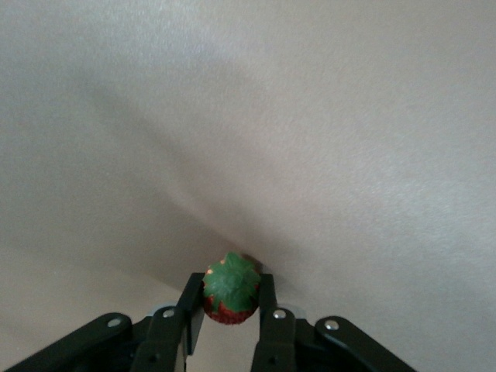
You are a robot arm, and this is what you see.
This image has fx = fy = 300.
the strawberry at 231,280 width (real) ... 2.5 centimetres
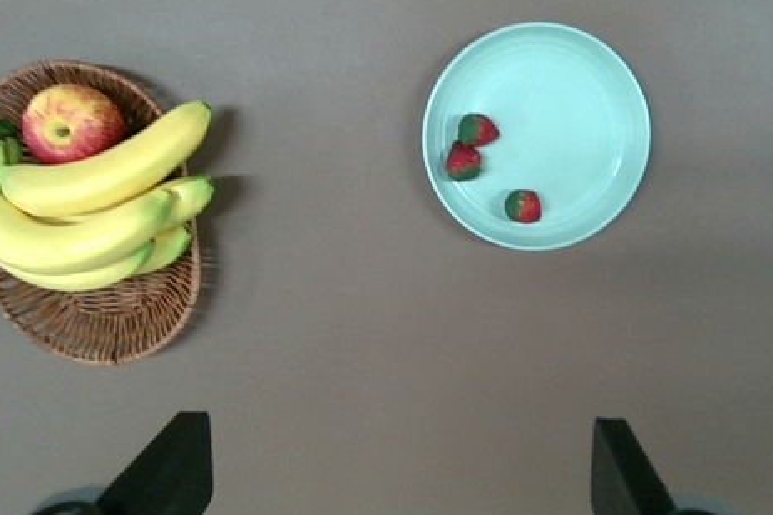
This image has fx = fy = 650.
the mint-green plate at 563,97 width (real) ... 19.9 centimetres
